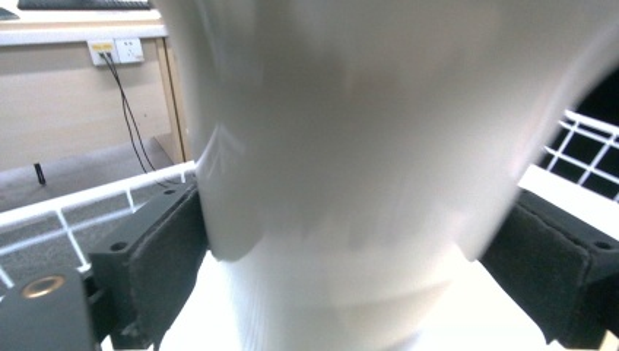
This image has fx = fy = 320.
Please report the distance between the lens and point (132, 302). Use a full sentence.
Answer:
From the lens, point (132, 302) is about 6.5 centimeters away.
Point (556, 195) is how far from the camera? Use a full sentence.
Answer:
The depth of point (556, 195) is 26.8 centimeters.
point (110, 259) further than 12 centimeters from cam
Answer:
no
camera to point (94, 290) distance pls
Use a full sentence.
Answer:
Along the camera's viewing axis, point (94, 290) is 6.6 centimeters out.
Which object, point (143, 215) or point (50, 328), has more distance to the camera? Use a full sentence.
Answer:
Depth comparison of point (143, 215) and point (50, 328): the farther is point (143, 215).
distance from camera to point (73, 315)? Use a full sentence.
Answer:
From the lens, point (73, 315) is about 5.4 centimeters away.
